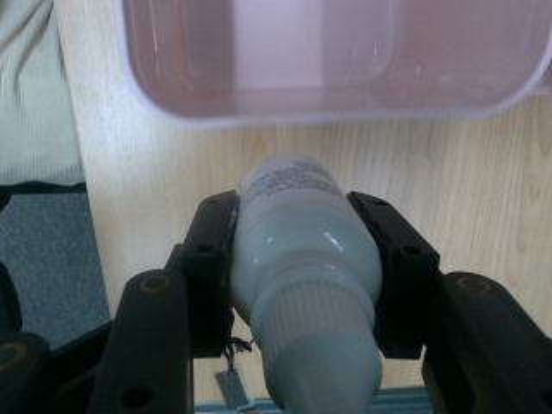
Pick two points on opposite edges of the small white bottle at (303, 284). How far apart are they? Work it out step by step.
Actual size ≈ 3.1 cm
Edges: (232, 284), (380, 284)
Size in pixels = 380 - 232 = 148 px
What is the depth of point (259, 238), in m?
0.076
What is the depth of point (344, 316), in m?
0.061
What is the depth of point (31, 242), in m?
0.918
